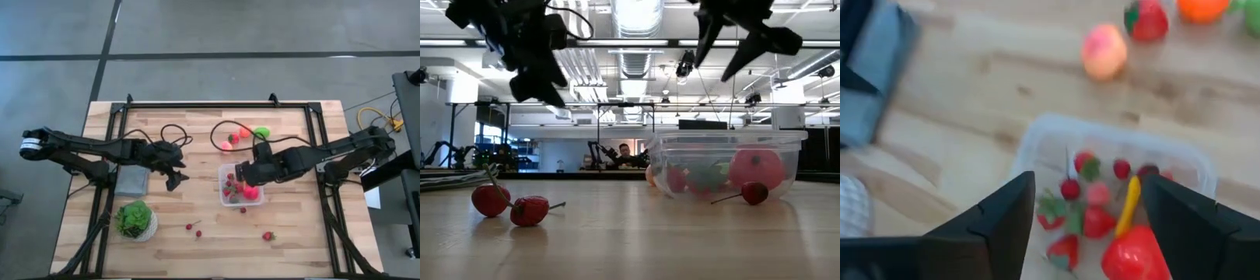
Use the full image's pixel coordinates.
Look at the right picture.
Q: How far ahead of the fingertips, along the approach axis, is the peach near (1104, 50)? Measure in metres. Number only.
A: 0.187
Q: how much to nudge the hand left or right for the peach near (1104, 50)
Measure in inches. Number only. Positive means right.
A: 0.9
